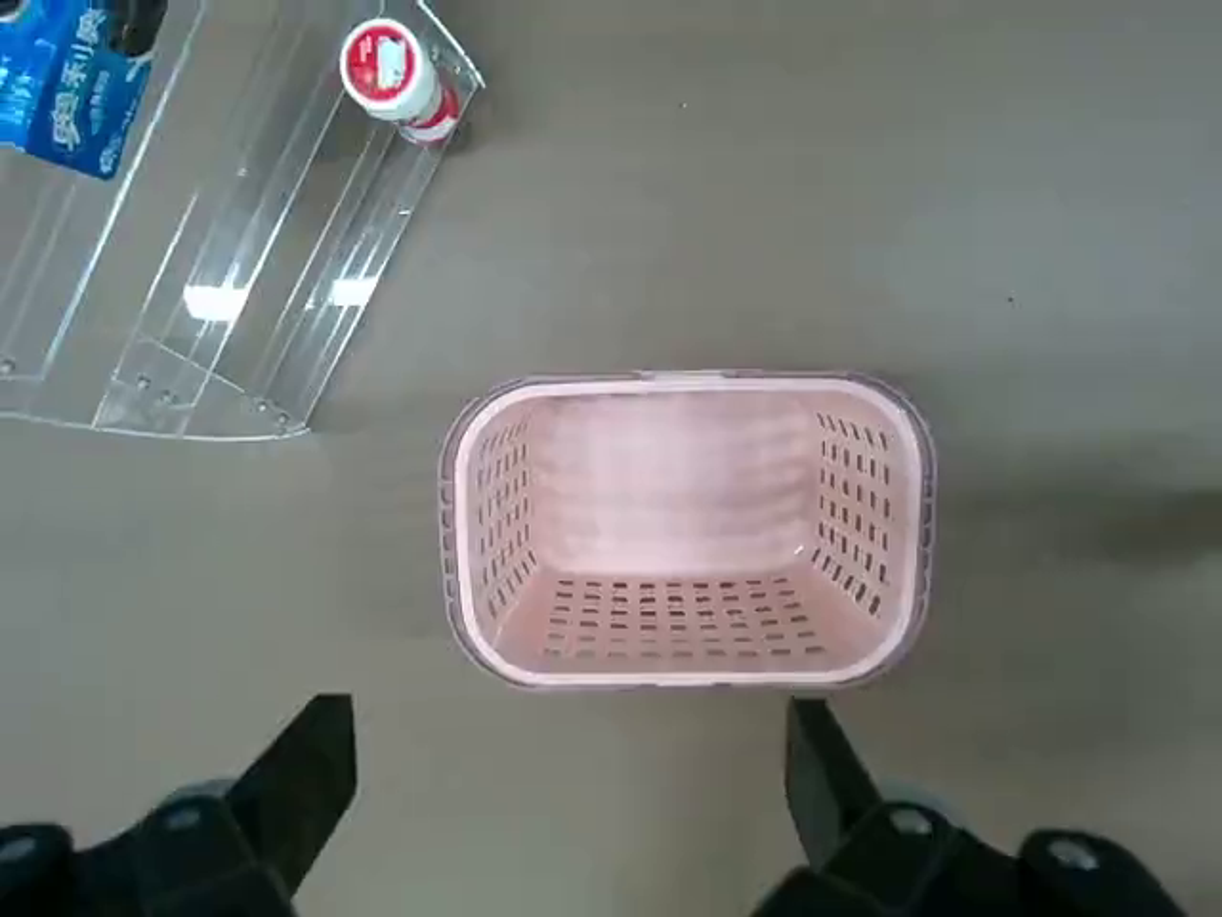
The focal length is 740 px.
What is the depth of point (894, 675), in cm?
65.4
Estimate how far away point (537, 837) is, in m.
0.689
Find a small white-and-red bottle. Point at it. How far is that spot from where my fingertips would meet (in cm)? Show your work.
Where the fingertips would meet: pixel (575, 709), depth: about 15.6 cm
Small white-and-red bottle: pixel (396, 79), depth: about 46.3 cm
Forward = object depth - fingertip depth = 46.3 - 15.6 = 30.7 cm
Right of the fingertips: about -12.9 cm
Down from the fingertips: about -29.6 cm
Total distance = sqrt(forward^2 + right^2 + down^2) = sqrt(30.7^2 + (-12.9)^2 + (-29.6)^2) = 44.6 cm
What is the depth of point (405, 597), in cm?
64.9
